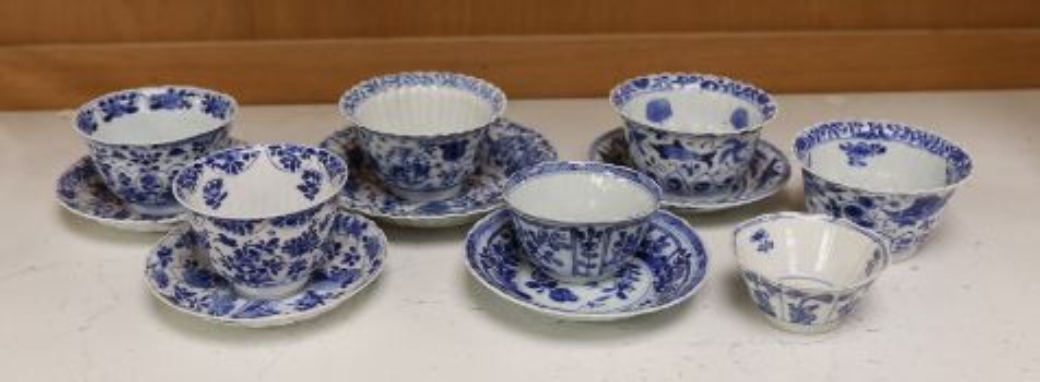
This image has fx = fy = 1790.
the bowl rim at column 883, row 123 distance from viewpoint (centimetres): 96.8
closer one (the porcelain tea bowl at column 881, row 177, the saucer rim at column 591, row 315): saucer rim
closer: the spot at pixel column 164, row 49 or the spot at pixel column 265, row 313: spot at pixel column 265, row 313
